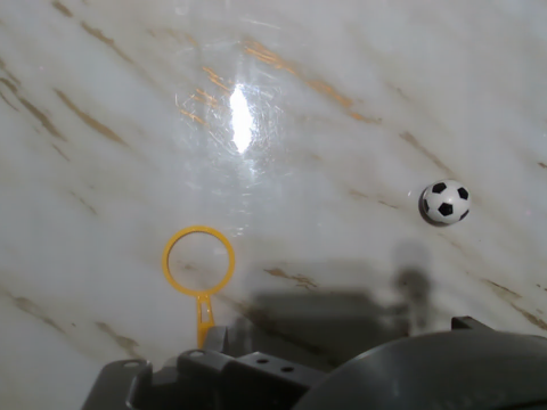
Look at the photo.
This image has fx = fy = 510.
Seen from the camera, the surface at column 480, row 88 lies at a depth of 0.44m.
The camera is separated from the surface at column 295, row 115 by 0.43m.
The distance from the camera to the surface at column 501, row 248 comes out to 0.44m.
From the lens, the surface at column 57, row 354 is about 0.42m away.
